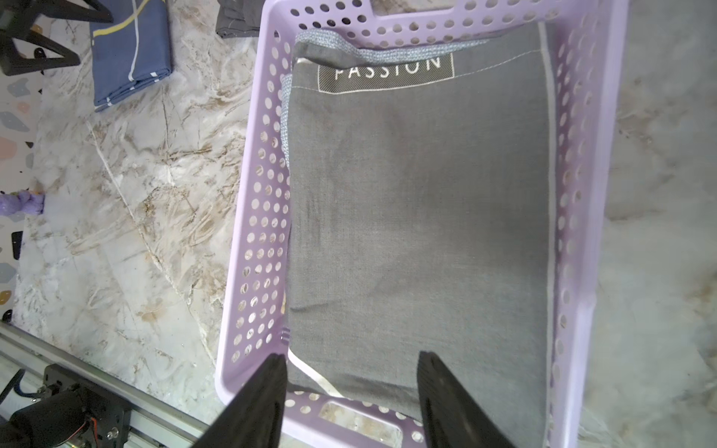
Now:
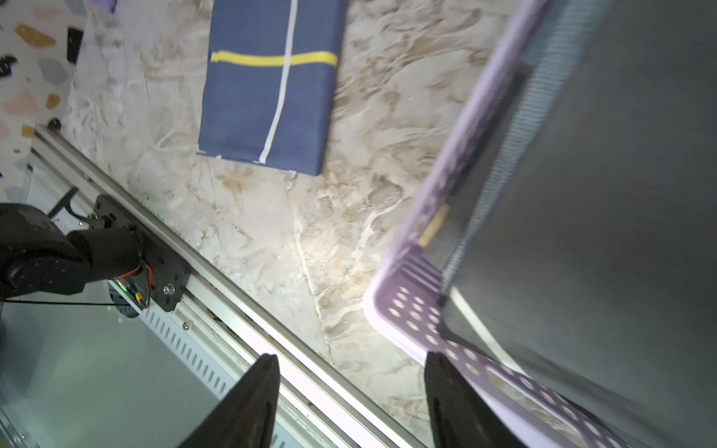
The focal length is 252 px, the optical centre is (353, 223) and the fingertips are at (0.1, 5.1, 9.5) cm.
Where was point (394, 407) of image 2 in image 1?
out of view
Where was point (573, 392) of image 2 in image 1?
[377, 397]
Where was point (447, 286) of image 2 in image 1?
[287, 348]
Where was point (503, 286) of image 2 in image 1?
[313, 333]
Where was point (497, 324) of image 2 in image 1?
[321, 363]
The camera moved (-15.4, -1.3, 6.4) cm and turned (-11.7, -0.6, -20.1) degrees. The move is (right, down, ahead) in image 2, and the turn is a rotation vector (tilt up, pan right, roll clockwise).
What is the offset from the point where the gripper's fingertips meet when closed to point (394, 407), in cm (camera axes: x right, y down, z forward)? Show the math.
Match in image 1: out of view, so can't triangulate
Depth ≈ 25.4 cm
Right of the camera ≈ 4.2 cm
Down from the camera ≈ 17.3 cm
From the fingertips = (right, down, depth) - fingertips = (4.2, 17.3, 25.4) - (0.1, 5.1, 9.5) = (4.1, 12.2, 15.9) cm
Is that point where the fingertips would close? no
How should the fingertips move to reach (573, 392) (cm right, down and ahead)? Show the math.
Match in image 1: (377, 397)
Lens distortion: small
Without the rotation = (377, 397) rotated by (11.7, 0.6, 20.1) degrees = (331, 329)
Disparity in x = 331 - 573 = -242 px
Pixels from centre = 331 - 353 = -22 px
Depth = (focal length * move right - pixels from centre * move ahead) / disparity = (252 * (-15.4) - (-22) * 6.4) / (-242) = (-3880.8 - (-140.8)) / (-242) = -3740 / (-242) = 15.5 cm
Right of the camera ≈ 13.6 cm
Down from the camera ≈ 9.8 cm
From the fingertips = (right, down, depth) - fingertips = (13.6, 9.8, 15.5) - (0.1, 5.1, 9.5) = (13.5, 4.7, 6.0) cm
Is that point where the fingertips would close? no
